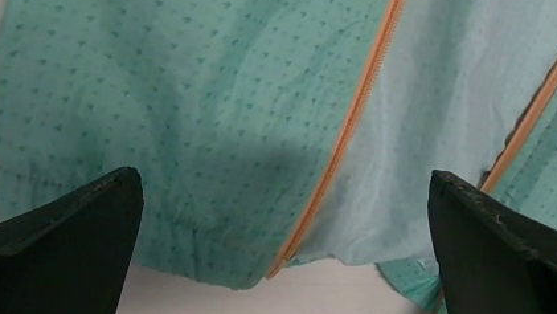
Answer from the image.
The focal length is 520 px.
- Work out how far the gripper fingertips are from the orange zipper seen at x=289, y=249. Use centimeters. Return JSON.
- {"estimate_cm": 6.9}
